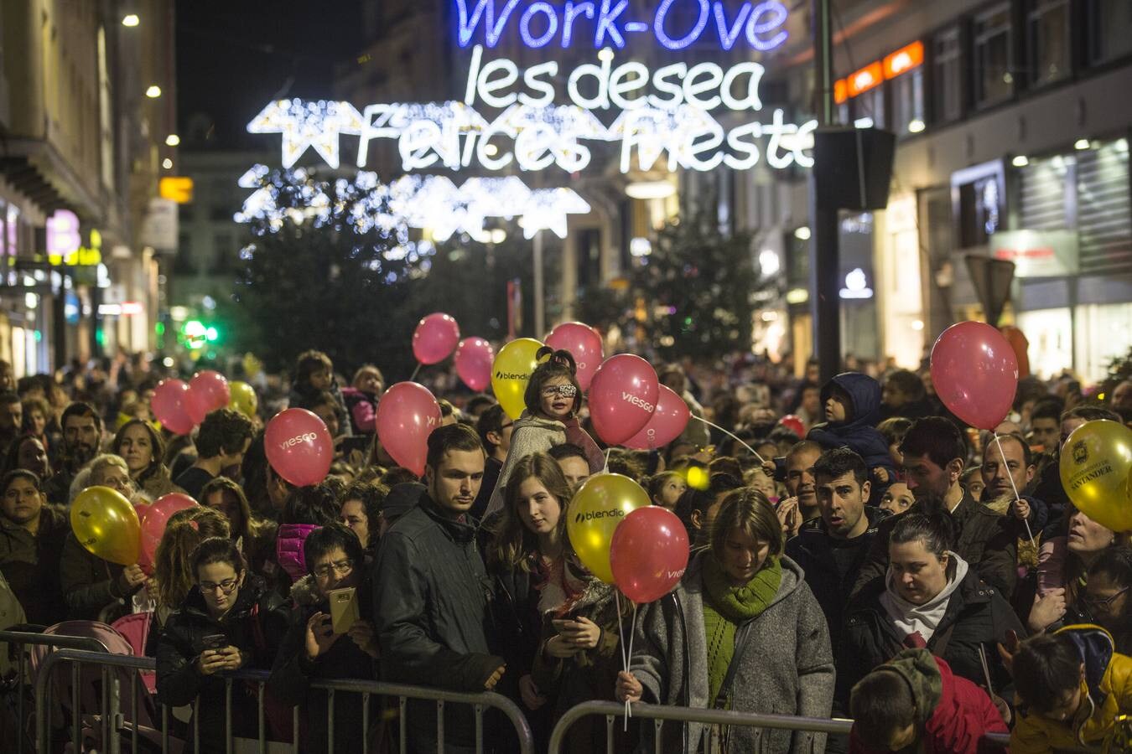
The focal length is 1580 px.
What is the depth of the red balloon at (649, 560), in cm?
549.2
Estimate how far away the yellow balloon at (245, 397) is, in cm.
1434.4
